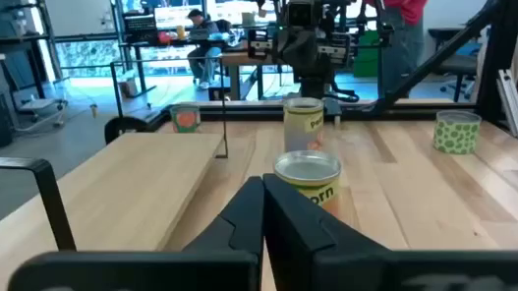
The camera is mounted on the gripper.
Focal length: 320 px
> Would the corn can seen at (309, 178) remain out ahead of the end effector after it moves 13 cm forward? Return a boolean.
true
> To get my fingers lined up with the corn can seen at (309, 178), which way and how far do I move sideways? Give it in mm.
65 to the right
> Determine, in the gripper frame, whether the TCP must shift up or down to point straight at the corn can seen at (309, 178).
down
